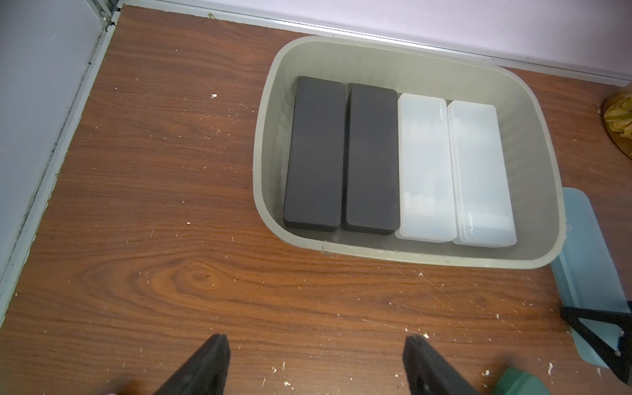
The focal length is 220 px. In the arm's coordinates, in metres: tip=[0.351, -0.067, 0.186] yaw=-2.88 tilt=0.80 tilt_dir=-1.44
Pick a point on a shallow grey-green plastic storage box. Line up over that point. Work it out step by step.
Shallow grey-green plastic storage box: at (415, 71)
Going straight down, the gripper lands at: (296, 304)
Offset right in the image ≈ 0.159 m
Offset up in the image ≈ 0.288 m
Image right, in the arm's axes = (cos(yaw), sin(yaw)) = (cos(-2.88), sin(-2.88)) = (-0.966, -0.259)
Image up, in the arm's axes = (-sin(yaw), cos(yaw)) = (0.259, -0.966)
Move = offset right * image right + offset up * image up = 0.159 * (-0.966, -0.259) + 0.288 * (0.259, -0.966) = (-0.079, -0.319) m
Target = tip + move = (0.351, -0.067) + (-0.079, -0.319) = (0.272, -0.386) m
Length of the move = sqrt((-0.079)^2 + (-0.319)^2) = 0.329 m
Lined up before the move (within 0.02 m)? 0.329 >= 0.02, so no
